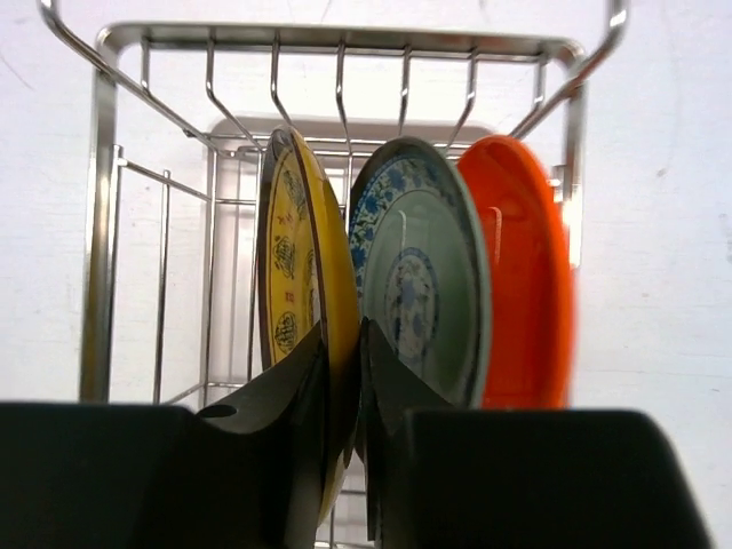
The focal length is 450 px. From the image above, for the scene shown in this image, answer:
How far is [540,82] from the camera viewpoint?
0.529ft

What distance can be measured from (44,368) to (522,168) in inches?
13.02

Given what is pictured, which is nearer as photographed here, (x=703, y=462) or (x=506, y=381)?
(x=506, y=381)

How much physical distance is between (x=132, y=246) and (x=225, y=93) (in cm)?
12.1

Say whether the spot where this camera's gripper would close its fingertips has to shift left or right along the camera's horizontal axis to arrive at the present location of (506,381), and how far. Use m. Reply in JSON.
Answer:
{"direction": "right", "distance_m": 0.052}

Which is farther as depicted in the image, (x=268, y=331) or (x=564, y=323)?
(x=268, y=331)

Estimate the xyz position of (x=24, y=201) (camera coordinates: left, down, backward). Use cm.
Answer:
(23.5, -5.5, -30.5)

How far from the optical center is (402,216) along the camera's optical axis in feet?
0.704

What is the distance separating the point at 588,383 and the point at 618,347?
0.032 meters

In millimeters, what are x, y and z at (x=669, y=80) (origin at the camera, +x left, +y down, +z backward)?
(-202, -134, -295)

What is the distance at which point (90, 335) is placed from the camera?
0.524ft

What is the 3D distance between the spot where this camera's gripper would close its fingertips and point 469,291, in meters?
0.043

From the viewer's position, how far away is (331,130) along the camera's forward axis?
0.289 meters

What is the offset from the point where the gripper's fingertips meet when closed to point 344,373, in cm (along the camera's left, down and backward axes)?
(-0.1, 0.8, 2.9)

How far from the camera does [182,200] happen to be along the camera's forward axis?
0.302m

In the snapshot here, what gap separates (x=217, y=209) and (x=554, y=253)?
0.744ft

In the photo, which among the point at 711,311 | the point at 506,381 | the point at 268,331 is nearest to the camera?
the point at 506,381

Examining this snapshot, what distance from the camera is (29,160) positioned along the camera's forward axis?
0.998ft

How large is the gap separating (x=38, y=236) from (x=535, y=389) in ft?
1.085

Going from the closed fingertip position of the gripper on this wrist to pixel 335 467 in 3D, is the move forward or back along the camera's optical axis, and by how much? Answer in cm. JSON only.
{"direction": "back", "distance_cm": 3.0}

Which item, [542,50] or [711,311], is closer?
[542,50]

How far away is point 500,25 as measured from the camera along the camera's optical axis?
29.7 centimetres

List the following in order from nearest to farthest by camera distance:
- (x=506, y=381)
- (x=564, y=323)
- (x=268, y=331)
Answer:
(x=564, y=323), (x=506, y=381), (x=268, y=331)

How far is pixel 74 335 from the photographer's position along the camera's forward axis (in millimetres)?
305

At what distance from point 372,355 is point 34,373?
1.002 feet

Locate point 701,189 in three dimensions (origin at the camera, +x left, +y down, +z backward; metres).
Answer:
(-0.224, -0.061, -0.296)

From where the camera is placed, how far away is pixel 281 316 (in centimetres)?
20.5
